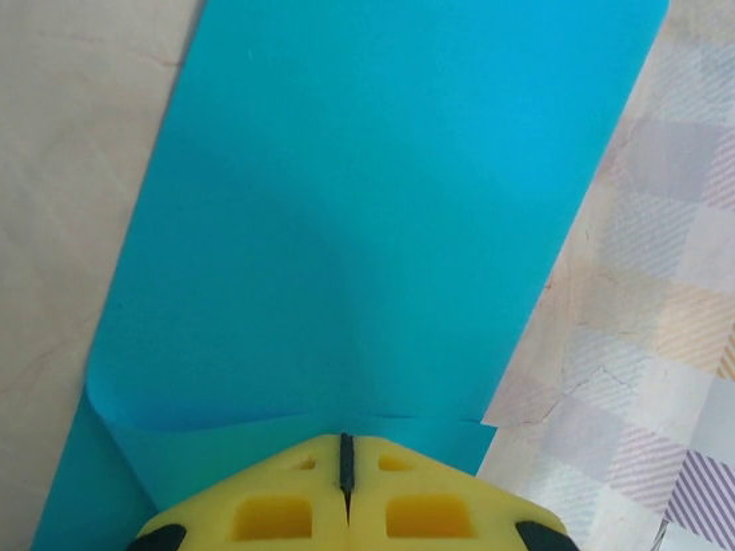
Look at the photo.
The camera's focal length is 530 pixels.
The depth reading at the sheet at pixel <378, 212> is 3.3 inches.
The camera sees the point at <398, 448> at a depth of 3.3 inches.
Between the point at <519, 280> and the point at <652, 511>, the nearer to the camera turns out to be the point at <519, 280>.
